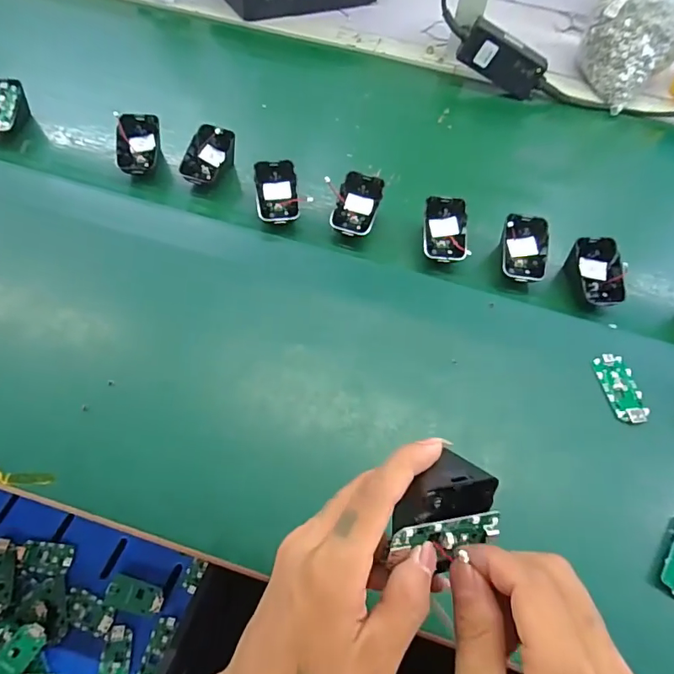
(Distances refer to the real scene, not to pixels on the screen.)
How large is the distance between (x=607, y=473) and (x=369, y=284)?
0.267 meters

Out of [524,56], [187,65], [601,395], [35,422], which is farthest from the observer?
[187,65]

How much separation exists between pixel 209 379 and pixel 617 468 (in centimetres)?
34.9

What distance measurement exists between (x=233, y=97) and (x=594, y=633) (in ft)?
2.789

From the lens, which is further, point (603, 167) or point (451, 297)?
point (603, 167)

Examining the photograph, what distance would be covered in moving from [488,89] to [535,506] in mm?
602

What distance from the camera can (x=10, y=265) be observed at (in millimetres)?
445

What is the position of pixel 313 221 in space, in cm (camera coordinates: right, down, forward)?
(-2.5, -12.7, 51.8)

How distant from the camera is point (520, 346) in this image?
0.430 meters

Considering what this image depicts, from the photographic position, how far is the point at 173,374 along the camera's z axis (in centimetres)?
40.7

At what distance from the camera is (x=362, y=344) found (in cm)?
44.4

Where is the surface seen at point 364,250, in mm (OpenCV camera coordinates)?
(29, -93, 506)

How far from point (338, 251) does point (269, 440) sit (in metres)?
0.219

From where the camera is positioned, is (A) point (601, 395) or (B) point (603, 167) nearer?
(A) point (601, 395)

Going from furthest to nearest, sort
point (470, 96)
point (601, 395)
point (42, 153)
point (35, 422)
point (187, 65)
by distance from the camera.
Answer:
point (187, 65)
point (470, 96)
point (42, 153)
point (601, 395)
point (35, 422)

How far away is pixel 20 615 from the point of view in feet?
1.600

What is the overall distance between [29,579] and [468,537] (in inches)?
20.08

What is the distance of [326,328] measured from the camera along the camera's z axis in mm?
452

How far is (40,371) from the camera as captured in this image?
1.296 feet

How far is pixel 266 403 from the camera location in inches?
15.75

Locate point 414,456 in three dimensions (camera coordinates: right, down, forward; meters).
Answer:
(0.036, 0.056, 0.222)

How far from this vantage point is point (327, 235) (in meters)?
0.511

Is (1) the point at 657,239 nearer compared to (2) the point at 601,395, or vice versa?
(2) the point at 601,395
